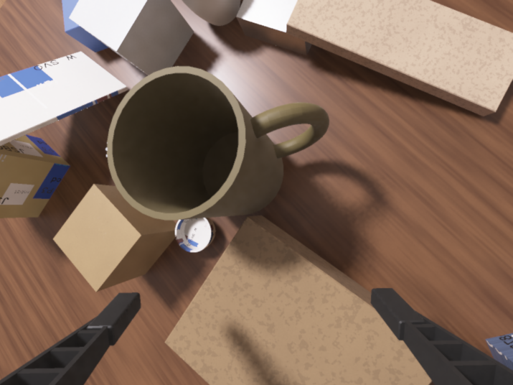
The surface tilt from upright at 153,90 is 0°.
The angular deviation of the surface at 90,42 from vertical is 0°.
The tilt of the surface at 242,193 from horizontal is 90°.
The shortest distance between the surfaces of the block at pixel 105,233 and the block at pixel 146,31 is 94 mm.
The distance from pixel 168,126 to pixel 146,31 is 92 mm.
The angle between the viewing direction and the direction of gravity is 15°.
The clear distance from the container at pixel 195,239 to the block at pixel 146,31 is 119 mm.
